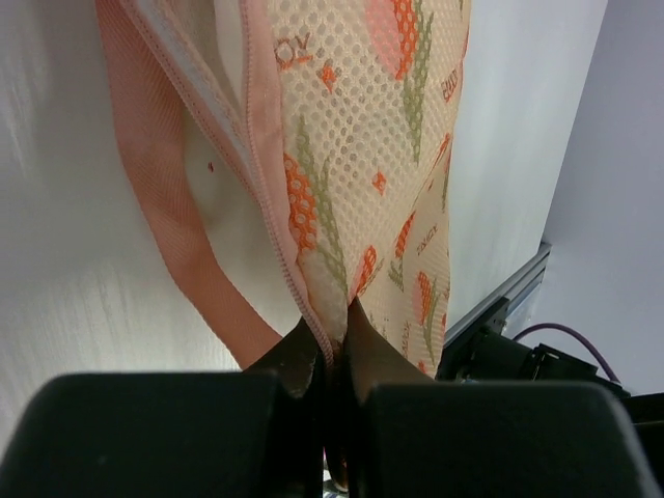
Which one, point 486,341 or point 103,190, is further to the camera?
point 486,341

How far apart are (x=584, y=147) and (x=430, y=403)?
2.283 ft

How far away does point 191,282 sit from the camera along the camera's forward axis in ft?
0.52

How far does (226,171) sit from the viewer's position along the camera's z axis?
16.1 cm

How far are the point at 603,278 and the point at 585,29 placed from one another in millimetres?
383

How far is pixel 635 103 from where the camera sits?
547 millimetres

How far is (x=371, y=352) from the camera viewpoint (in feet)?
0.30

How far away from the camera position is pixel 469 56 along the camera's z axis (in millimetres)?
274

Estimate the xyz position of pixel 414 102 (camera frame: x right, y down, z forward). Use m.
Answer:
(0.024, -0.047, 0.129)

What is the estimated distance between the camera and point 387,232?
13.2 cm

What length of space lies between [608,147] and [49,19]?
67.6cm

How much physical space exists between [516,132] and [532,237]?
0.758ft

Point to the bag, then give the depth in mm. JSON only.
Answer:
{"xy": [384, 145], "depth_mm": 121}

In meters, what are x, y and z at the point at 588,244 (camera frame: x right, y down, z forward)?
(0.402, -0.010, 0.646)

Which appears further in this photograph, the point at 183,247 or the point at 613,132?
the point at 613,132

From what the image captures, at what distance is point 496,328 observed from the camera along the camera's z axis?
1.743 feet

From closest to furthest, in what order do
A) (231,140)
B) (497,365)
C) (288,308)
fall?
(231,140) < (288,308) < (497,365)

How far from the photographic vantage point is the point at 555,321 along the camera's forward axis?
0.72m
